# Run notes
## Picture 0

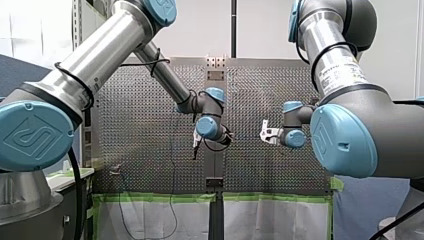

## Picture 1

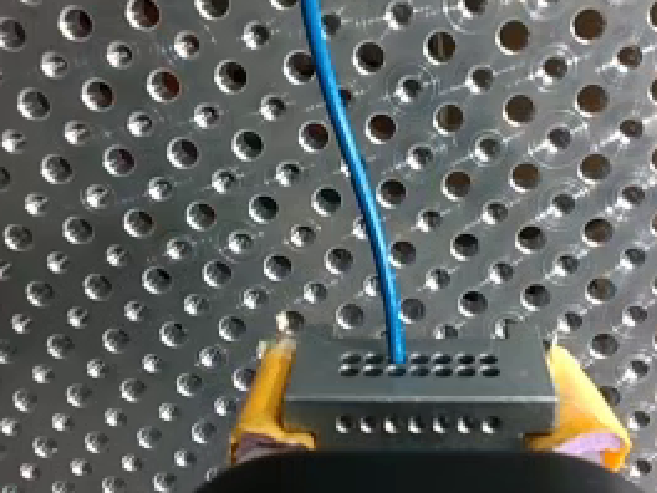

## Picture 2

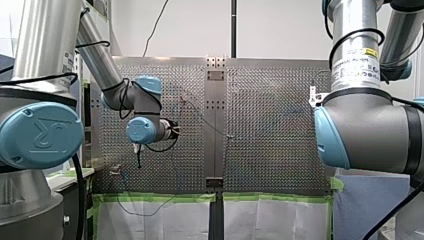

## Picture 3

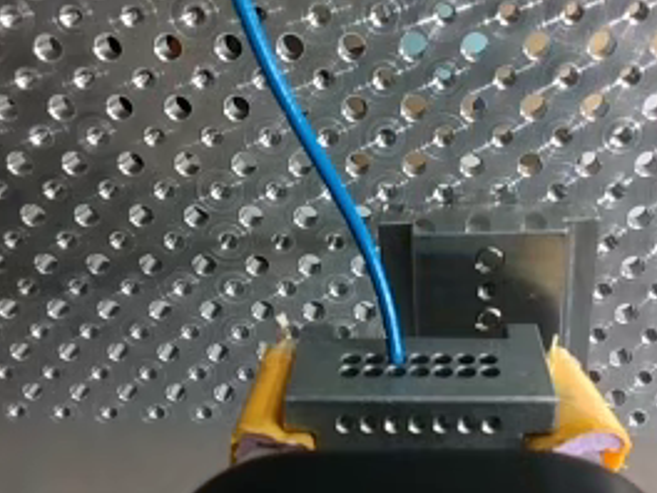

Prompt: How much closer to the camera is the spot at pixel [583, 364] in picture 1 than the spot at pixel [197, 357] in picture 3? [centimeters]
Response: 7.2 centimeters

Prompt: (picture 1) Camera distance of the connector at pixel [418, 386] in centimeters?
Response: 10.3 centimeters

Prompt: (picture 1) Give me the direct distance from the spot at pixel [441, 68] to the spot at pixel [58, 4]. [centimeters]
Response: 10.8 centimeters

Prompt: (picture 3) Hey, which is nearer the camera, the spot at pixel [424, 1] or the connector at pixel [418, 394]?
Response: the connector at pixel [418, 394]

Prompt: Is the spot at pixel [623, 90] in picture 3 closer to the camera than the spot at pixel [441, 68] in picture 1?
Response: no

